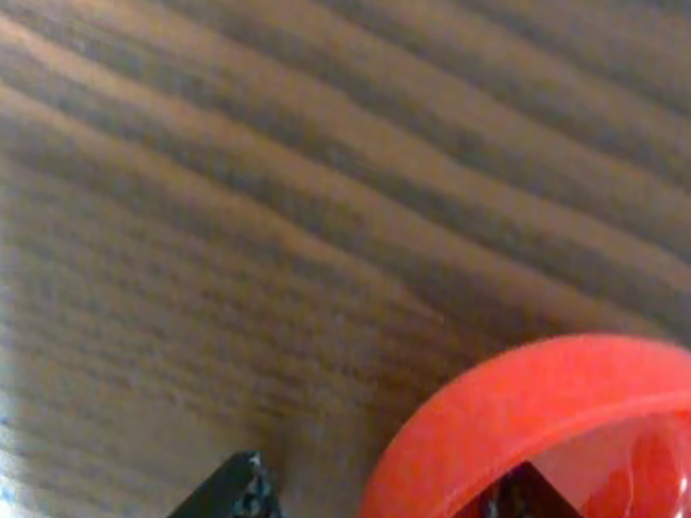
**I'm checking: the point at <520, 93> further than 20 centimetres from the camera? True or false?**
false

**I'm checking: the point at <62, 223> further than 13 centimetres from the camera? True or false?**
false

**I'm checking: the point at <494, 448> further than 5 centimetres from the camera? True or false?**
true

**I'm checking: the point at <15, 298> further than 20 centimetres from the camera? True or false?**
false

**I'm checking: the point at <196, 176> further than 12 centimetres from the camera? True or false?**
false

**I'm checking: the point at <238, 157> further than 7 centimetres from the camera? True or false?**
true

